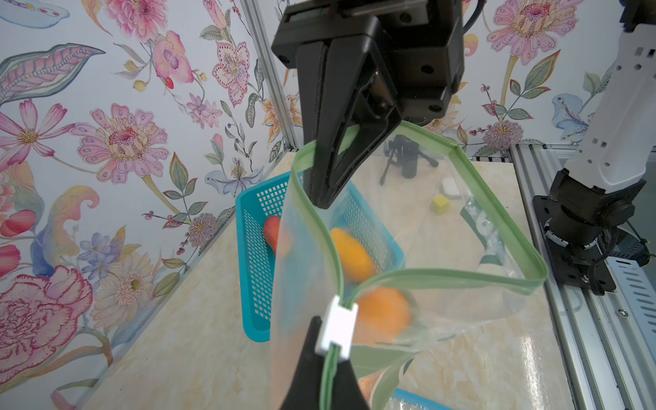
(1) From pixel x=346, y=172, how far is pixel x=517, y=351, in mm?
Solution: Somewhere around 404 millimeters.
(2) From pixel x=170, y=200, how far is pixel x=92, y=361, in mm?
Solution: Somewhere around 312 millimeters.
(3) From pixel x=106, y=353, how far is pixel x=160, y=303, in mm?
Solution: Somewhere around 110 millimeters.
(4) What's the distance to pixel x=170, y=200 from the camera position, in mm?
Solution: Estimated at 533 millimeters.
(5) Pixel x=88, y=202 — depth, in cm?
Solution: It's about 40.2 centimeters away.
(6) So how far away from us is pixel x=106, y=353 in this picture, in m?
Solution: That's 0.449 meters.
